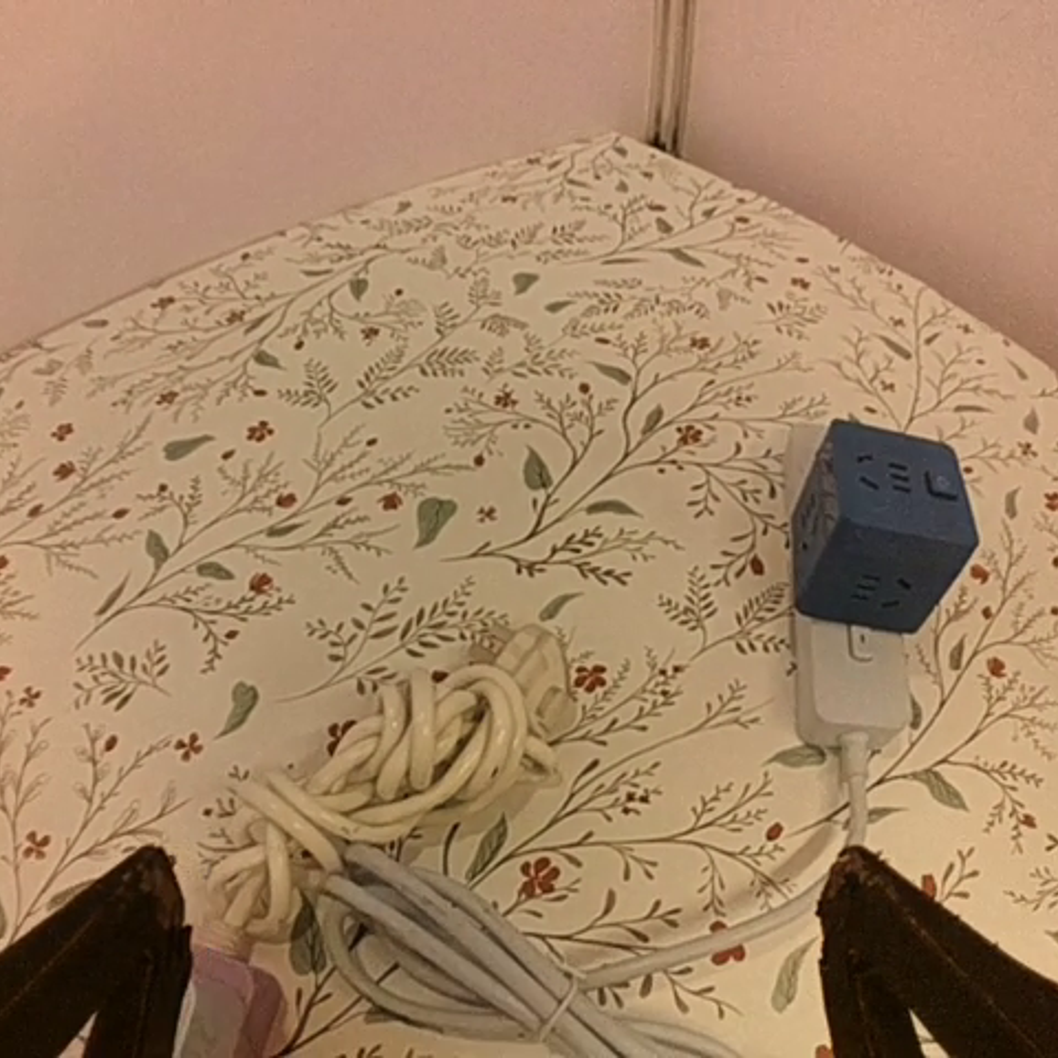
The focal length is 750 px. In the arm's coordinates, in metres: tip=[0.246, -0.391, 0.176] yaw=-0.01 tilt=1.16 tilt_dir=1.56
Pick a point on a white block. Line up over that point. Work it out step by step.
White block: pixel (851, 682)
Where the gripper would land: (501, 1004)
Offset right in the image ≈ 0.139 m
Offset up in the image ≈ 0.111 m
Image right, in the arm's axes = (cos(yaw), sin(yaw)) = (cos(-0.01), sin(-0.01)) = (1.000, -0.010)
Image up, in the arm's axes = (-sin(yaw), cos(yaw)) = (0.010, 1.000)
Move = offset right · image right + offset up · image up = 0.139 · (1.000, -0.010) + 0.111 · (0.010, 1.000) = (0.140, 0.110) m
New position = tip + move = (0.246, -0.391) + (0.140, 0.110) = (0.386, -0.281) m
Length of the move = √(0.140² + 0.110²) = 0.178 m
Lined up to begin with (within 0.02 m)? 0.178 ≥ 0.02, so no
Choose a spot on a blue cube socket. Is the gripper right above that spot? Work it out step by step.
Blue cube socket: pixel (878, 523)
Where the gripper would land: (501, 1004)
Offset right in the image ≈ 0.136 m
Offset up in the image ≈ 0.143 m
Image right, in the arm's axes = (cos(yaw), sin(yaw)) = (cos(-0.01), sin(-0.01)) = (1.000, -0.010)
Image up, in the arm's axes = (-sin(yaw), cos(yaw)) = (0.010, 1.000)
Move = offset right · image right + offset up · image up = 0.136 · (1.000, -0.010) + 0.143 · (0.010, 1.000) = (0.137, 0.142) m
New position = tip + move = (0.246, -0.391) + (0.137, 0.142) = (0.383, -0.249) m
Length of the move = √(0.137² + 0.142²) = 0.197 m
Lined up (within 0.02 m)? 0.197 ≥ 0.02, so no
